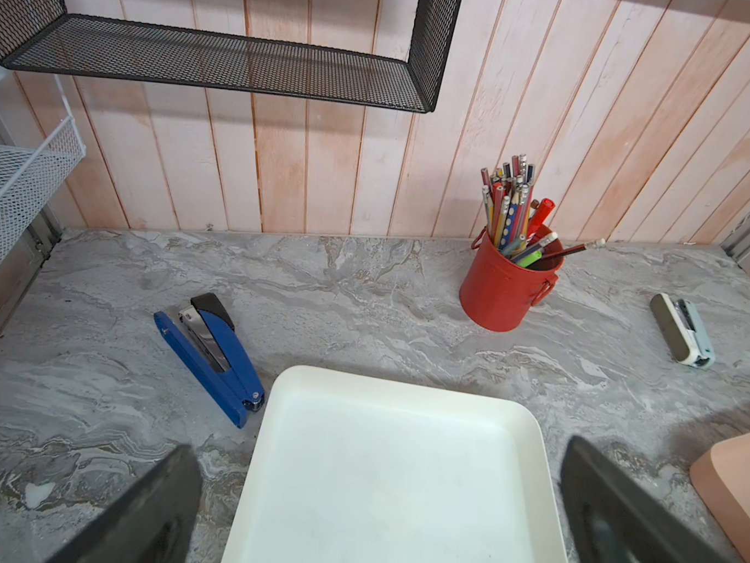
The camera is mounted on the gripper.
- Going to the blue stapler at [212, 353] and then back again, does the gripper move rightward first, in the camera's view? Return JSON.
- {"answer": "no"}
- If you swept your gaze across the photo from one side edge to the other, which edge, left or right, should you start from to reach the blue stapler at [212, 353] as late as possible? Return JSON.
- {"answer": "right"}
